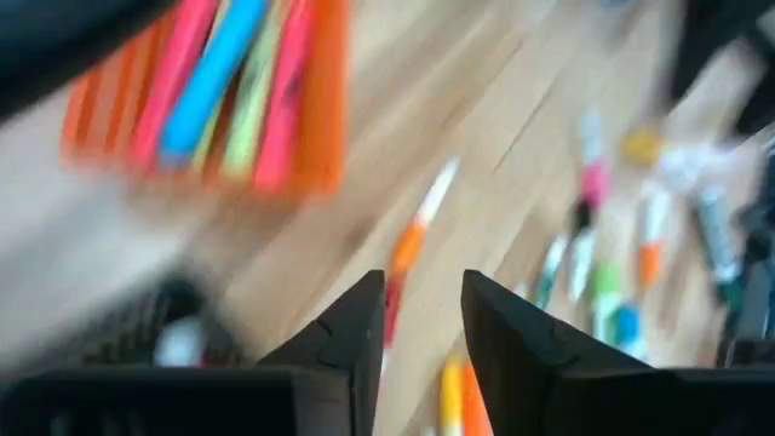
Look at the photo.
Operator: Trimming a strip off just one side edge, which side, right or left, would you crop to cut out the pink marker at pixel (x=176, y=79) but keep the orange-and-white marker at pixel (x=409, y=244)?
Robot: Left
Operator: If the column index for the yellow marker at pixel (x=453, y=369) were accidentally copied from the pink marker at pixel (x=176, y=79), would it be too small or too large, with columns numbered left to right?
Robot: Too small
